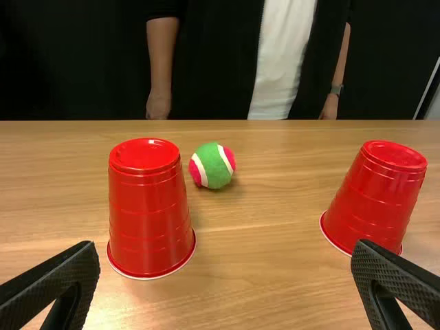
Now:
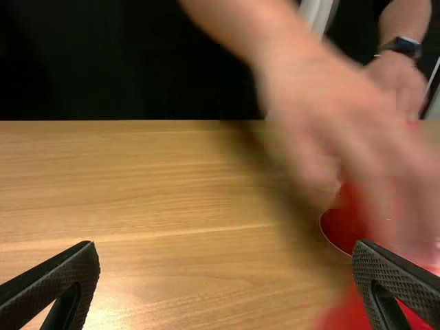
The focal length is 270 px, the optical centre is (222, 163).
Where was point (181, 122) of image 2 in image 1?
[181, 122]
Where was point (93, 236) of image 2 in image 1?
[93, 236]
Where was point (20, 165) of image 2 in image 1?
[20, 165]
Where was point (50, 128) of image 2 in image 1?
[50, 128]
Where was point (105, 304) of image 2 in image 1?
[105, 304]
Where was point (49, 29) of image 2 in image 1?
[48, 29]
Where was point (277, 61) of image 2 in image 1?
moved
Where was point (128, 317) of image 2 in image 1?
[128, 317]
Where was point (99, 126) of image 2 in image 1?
[99, 126]
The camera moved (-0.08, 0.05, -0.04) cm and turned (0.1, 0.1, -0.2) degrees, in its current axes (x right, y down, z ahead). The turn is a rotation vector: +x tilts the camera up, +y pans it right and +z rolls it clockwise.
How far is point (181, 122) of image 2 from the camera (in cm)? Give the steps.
In image 1: (181, 122)
Lens distortion: small
Without the rotation = (181, 122) rotated by (-0.1, -0.1, 0.2) degrees = (181, 122)
Disparity in x = 181 - 181 = 0 px, too small to triangulate
Estimated depth ≈ 60.2 cm
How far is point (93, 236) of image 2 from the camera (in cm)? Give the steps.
In image 1: (93, 236)
Lens distortion: small
Without the rotation = (93, 236) rotated by (-0.1, -0.1, 0.2) degrees = (92, 236)
Disparity in x = 92 - 93 = -1 px, too small to triangulate
Estimated depth ≈ 29.8 cm
